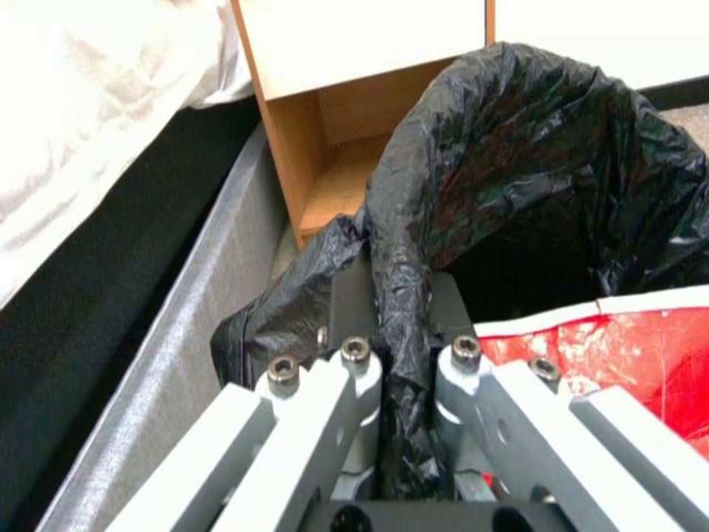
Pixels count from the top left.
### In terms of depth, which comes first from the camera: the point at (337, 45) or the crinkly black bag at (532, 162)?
The crinkly black bag at (532, 162)

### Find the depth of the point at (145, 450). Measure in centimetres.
Roughly 39.5cm

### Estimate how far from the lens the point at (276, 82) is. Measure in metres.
Roughly 0.604m

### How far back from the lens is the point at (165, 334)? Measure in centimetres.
Roughly 45.4cm

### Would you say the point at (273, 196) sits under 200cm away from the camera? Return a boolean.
True

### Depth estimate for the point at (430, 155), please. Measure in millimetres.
Roughly 134mm

